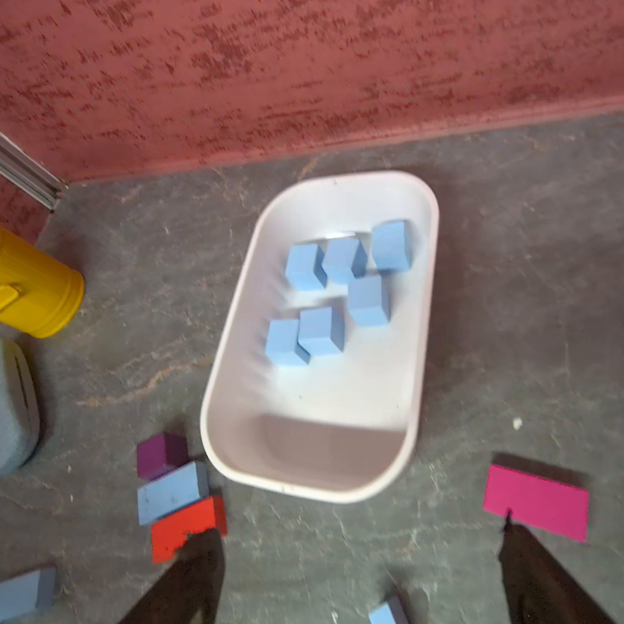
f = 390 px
The correct sideways move for the gripper to avoid the longer blue block near (178, 489) is to the right.
The horizontal direction the small blue cube near (320, 322) must move in the image to reach the longer blue block near (178, 489) is left.
Vertical direction of the small blue cube near (320, 322) from the longer blue block near (178, 489) in the frame: up
